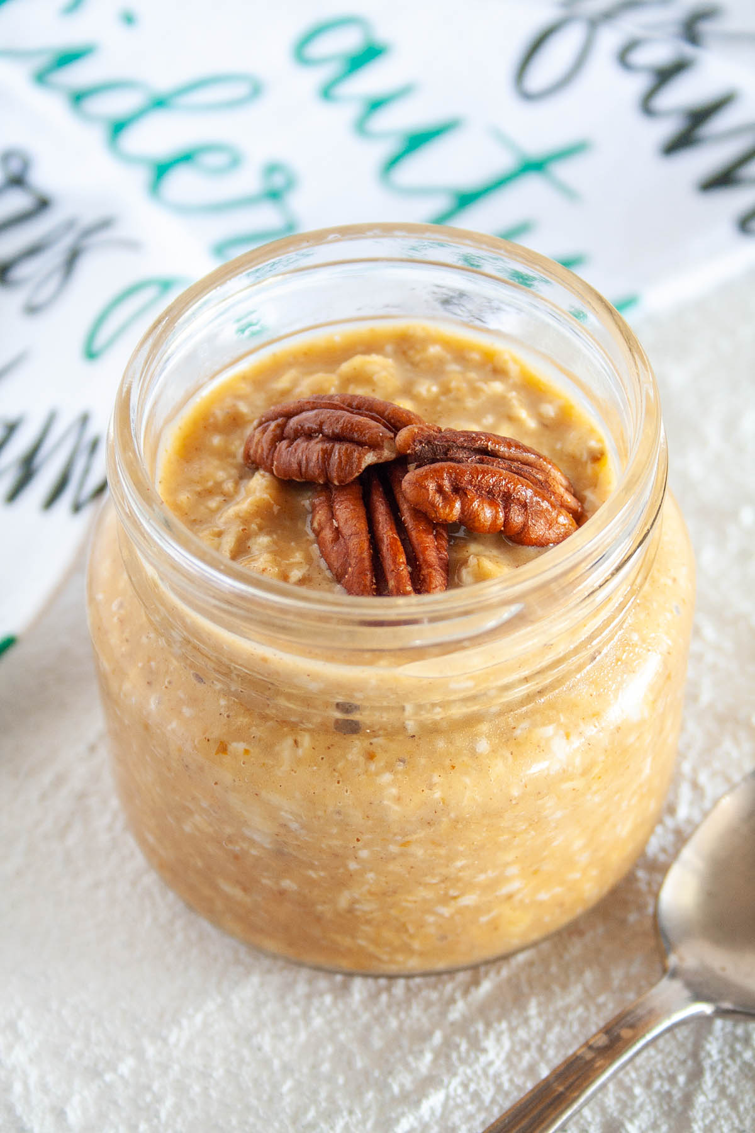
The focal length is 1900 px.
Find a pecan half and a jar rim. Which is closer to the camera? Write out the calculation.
Pecan half: at (491, 456), depth ≈ 28.7 cm
Jar rim: at (393, 612), depth ≈ 25.6 cm
Depths: 25.6 < 28.7
Answer: jar rim
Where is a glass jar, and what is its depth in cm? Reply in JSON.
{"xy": [389, 695], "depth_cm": 26.5}
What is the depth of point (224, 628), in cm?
26.9
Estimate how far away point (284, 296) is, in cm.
32.0
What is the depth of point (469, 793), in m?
0.269
